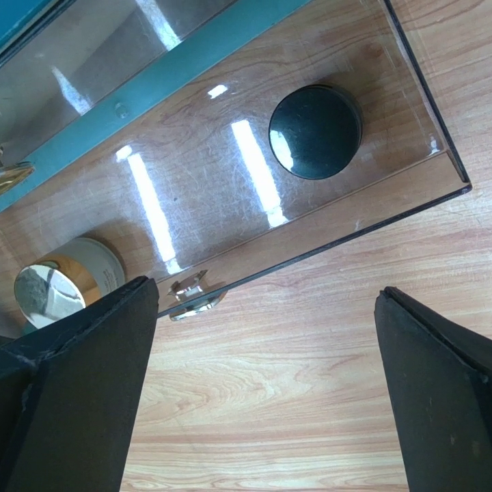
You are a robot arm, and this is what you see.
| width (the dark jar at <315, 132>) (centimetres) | 4.6 |
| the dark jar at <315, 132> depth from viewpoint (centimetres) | 21.4 |
